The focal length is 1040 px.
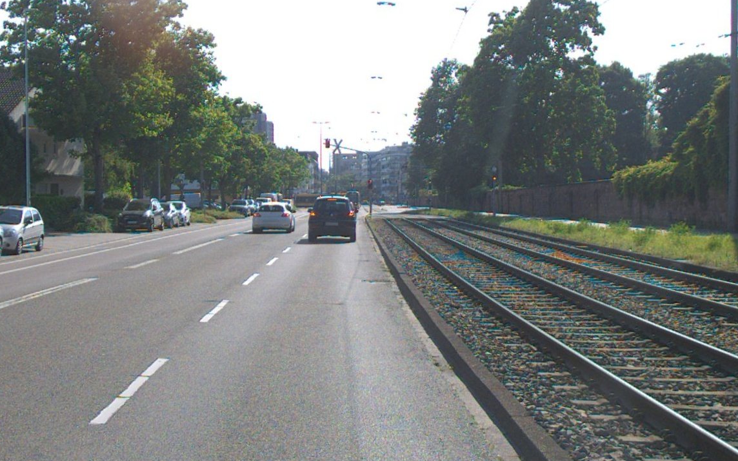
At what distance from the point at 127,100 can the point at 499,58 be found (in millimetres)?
32292

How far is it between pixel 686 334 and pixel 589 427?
4.75m

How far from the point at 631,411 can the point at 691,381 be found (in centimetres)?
174

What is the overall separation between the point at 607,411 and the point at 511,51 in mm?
71332

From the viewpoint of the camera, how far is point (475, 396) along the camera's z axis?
28.3 ft

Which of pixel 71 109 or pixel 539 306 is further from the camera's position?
pixel 71 109

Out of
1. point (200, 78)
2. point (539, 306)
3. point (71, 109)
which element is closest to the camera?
point (539, 306)

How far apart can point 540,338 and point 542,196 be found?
6506 centimetres

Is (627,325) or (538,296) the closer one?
(627,325)

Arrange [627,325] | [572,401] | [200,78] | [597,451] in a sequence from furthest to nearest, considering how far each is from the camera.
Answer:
[200,78] → [627,325] → [572,401] → [597,451]

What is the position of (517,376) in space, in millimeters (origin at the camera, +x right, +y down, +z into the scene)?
(1270, 1200, 9054)

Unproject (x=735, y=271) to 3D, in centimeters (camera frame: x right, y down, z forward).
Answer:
(699, 73, 2021)

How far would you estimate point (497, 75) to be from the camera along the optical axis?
76.4 meters

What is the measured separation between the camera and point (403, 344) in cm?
1147

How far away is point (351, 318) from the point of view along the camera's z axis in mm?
14290

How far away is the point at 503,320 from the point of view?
13.9 metres

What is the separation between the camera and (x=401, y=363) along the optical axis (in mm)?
10397

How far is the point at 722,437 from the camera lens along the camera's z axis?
6.34 meters

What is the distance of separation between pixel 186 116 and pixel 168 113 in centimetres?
245

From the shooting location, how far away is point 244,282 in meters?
19.8

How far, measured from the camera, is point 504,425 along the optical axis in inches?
295

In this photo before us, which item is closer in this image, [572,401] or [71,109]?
[572,401]

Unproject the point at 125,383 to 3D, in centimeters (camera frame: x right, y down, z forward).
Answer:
(-206, 123, 874)
